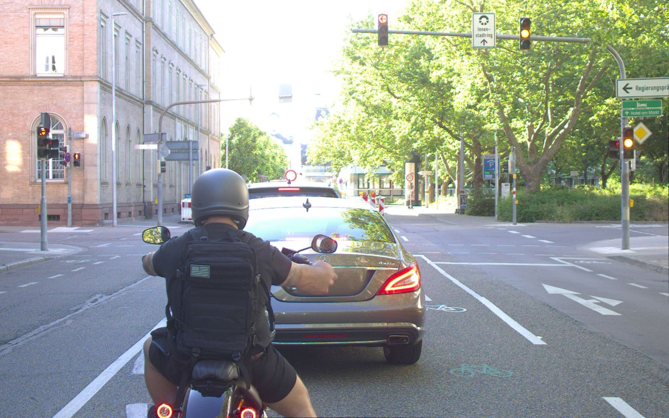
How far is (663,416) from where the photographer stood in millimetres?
8272

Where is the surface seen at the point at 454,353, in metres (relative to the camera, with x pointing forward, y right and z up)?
(11.10, 1.14, -1.38)

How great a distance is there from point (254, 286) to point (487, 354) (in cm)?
655

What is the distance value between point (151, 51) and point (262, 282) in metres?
56.2

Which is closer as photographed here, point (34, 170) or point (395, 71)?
point (34, 170)

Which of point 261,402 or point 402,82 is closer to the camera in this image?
point 261,402

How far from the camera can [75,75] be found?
48.3m

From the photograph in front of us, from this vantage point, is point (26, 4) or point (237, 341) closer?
point (237, 341)

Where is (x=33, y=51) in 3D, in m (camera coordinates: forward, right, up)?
(48.30, -12.10, 6.17)

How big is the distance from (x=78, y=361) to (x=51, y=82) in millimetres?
39105

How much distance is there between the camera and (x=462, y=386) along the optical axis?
30.2 ft

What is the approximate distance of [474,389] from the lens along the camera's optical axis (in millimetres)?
9218

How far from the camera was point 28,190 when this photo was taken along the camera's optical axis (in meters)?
48.4

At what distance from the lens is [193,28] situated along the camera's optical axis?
250 ft

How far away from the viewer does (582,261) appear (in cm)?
2652

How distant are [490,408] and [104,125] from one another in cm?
4141

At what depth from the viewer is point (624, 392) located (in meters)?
9.07

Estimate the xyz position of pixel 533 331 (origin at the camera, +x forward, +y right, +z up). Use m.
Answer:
(12.89, 2.17, -1.36)

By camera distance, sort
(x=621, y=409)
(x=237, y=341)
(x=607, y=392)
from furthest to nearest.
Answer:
(x=607, y=392) → (x=621, y=409) → (x=237, y=341)

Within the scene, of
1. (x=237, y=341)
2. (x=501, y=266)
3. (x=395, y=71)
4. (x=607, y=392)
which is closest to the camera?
(x=237, y=341)

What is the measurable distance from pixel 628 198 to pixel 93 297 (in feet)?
128

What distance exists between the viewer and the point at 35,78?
48245 mm

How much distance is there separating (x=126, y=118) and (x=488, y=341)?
38426mm
